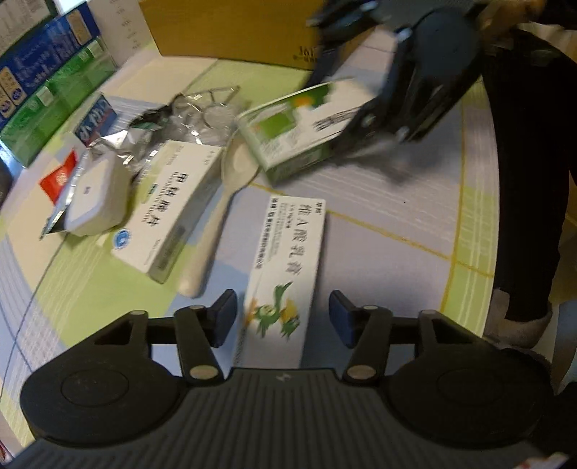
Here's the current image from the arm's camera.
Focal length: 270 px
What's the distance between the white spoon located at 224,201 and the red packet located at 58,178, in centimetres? 22.0 cm
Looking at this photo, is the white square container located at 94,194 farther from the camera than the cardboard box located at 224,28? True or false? False
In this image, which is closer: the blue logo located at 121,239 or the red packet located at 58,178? The blue logo
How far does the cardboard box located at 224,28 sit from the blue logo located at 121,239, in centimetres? 28.9 cm
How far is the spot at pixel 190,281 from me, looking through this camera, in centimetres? 17.5 cm
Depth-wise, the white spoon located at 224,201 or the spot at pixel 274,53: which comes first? The white spoon located at 224,201
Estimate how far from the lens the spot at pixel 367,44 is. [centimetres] 31.0 cm
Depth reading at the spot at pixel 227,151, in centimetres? 21.1 cm
